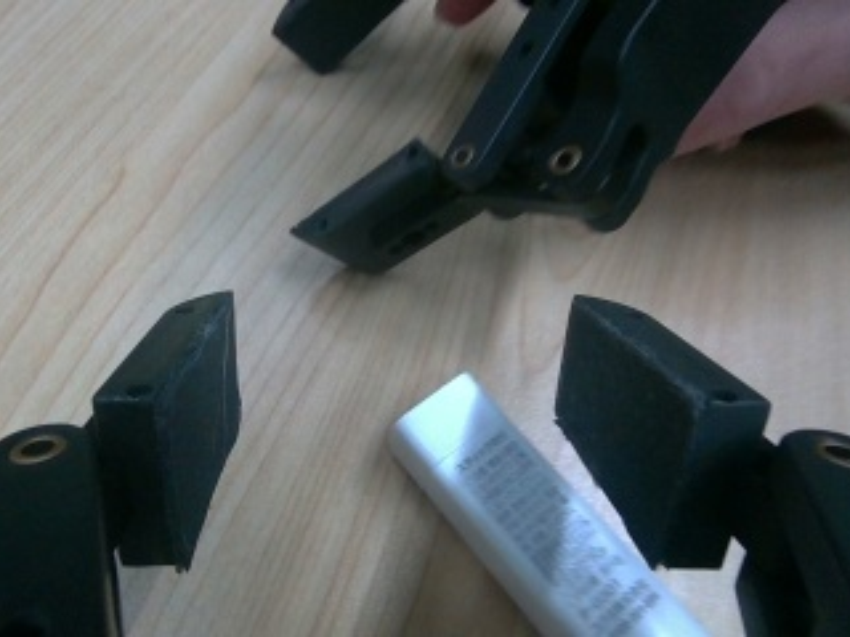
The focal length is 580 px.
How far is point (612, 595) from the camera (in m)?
0.096
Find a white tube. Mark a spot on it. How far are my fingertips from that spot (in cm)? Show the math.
Where the fingertips would meet: pixel (400, 351), depth ~ 11.2 cm
White tube: pixel (529, 532), depth ~ 10.1 cm
Forward = object depth - fingertip depth = 10.1 - 11.2 = -1.1 cm
Right of the fingertips ~ 2.2 cm
Down from the fingertips ~ 3.1 cm
Total distance = sqrt(forward**2 + right**2 + down**2) = sqrt((-1.1)**2 + 2.2**2 + 3.1**2) = 4.0 cm
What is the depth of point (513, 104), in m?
0.105
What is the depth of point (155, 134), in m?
0.178
